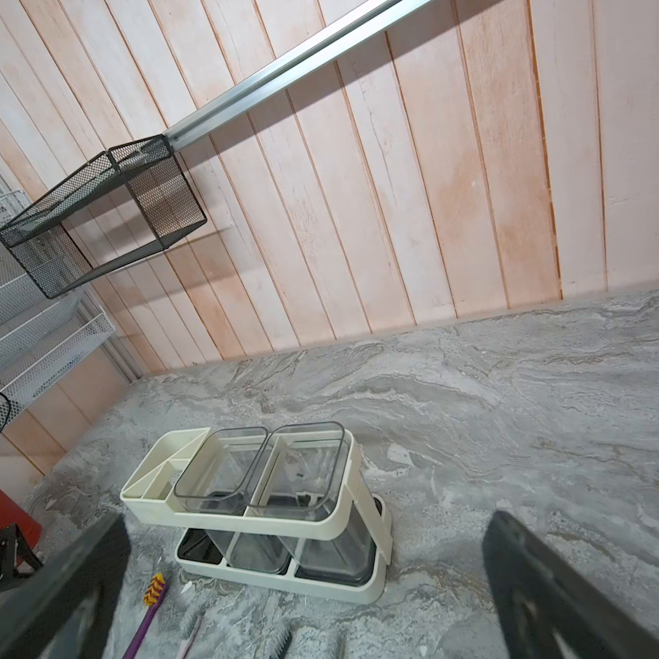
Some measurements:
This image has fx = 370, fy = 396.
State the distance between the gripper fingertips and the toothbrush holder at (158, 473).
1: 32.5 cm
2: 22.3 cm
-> 1: 32.5 cm
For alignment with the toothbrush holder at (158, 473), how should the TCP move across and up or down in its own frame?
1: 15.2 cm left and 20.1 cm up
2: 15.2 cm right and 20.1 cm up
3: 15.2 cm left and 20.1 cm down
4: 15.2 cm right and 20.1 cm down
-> 3: 15.2 cm left and 20.1 cm down
